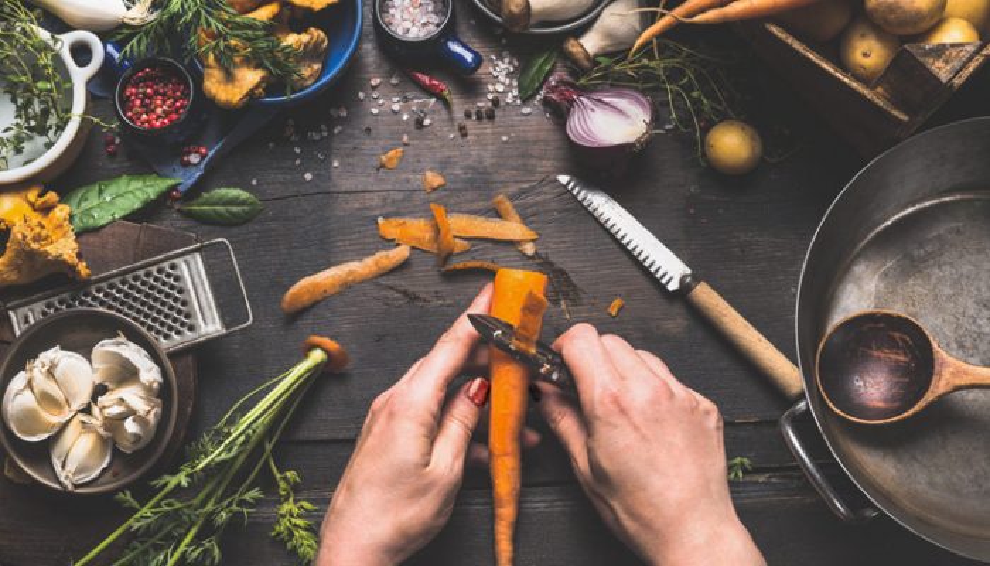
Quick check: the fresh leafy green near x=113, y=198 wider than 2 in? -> No
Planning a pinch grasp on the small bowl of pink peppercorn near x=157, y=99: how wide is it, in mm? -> 59 mm
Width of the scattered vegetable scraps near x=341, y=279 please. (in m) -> 0.017 m
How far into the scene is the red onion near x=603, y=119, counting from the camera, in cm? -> 85.4 cm
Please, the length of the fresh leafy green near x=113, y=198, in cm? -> 7.8 cm
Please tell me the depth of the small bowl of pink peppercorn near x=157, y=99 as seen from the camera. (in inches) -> 33.9 in
